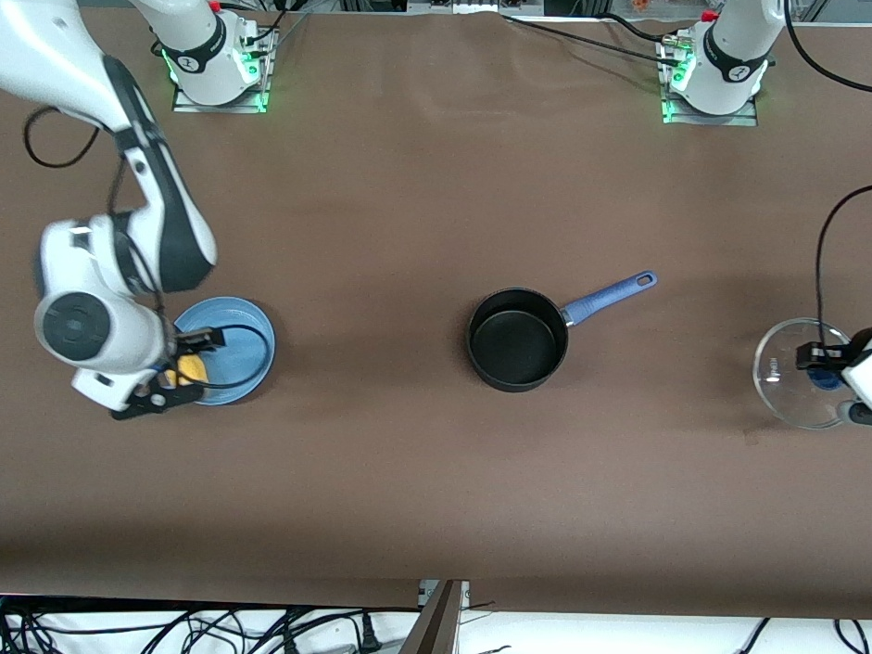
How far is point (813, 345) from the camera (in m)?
0.795
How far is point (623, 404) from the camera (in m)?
1.060
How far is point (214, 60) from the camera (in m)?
1.177
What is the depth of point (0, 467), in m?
1.028
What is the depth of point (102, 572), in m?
0.972
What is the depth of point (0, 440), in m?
1.040
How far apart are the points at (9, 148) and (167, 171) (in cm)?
84.1
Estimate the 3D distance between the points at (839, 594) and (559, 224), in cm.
77.5
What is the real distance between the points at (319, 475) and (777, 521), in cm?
76.6
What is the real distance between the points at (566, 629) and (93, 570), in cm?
76.2
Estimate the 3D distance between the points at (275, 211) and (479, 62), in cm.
53.1
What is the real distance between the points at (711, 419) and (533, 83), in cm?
75.2
